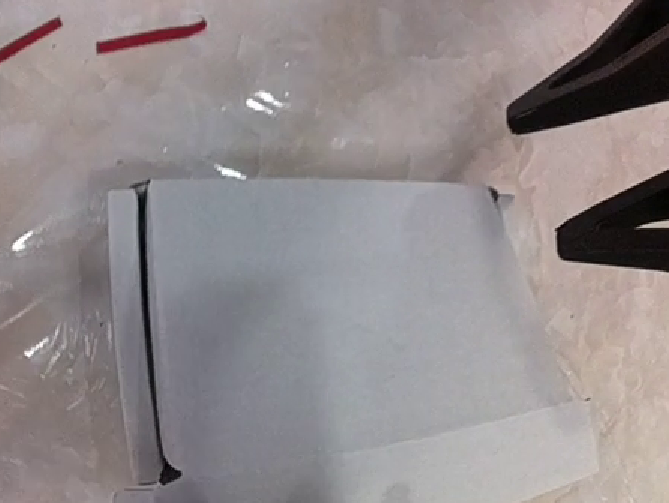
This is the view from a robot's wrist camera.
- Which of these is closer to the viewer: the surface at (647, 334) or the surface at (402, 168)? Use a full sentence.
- Between the surface at (647, 334) and the surface at (402, 168), the one that comes first in depth is the surface at (402, 168).
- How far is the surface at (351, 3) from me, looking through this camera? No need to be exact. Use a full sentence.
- Looking through the camera, the surface at (351, 3) is about 8 inches away.
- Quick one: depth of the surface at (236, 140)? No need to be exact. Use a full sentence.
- The range from the camera to the surface at (236, 140) is 7 inches.
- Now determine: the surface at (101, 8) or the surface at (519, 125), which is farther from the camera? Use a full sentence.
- Depth comparison of the surface at (101, 8) and the surface at (519, 125): the farther is the surface at (101, 8).
